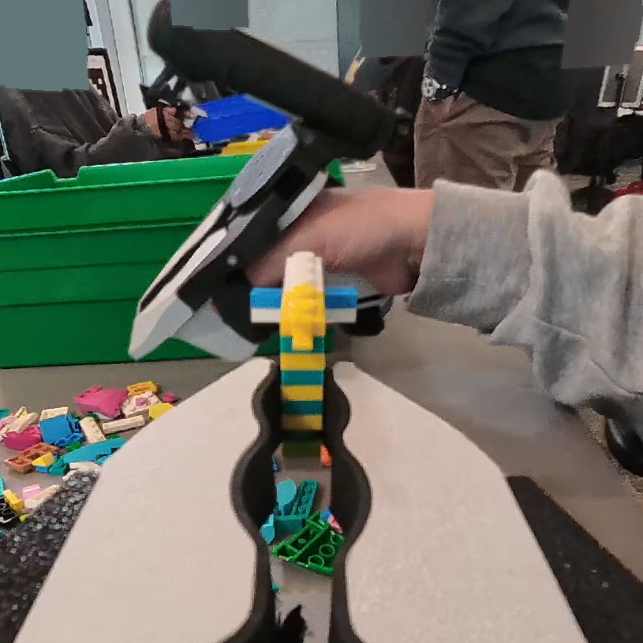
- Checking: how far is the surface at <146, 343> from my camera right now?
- about 34.8 centimetres
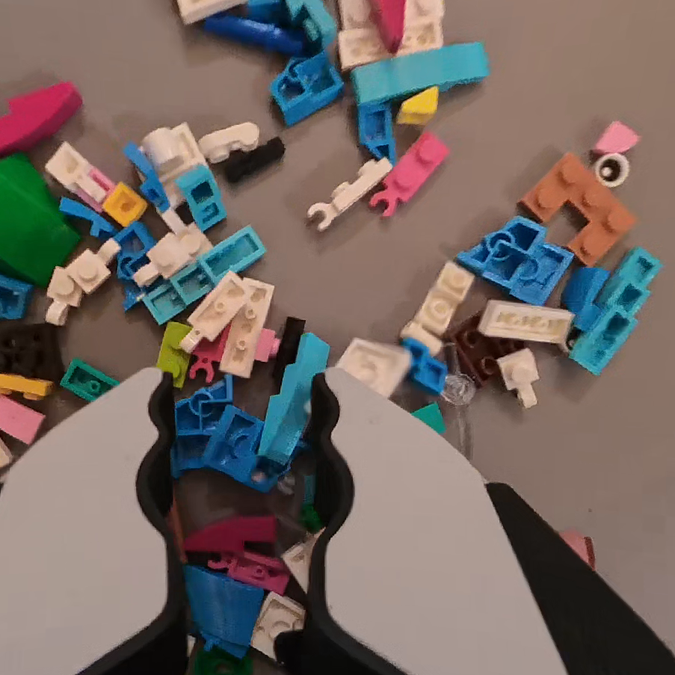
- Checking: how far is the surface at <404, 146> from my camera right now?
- about 16.2 centimetres
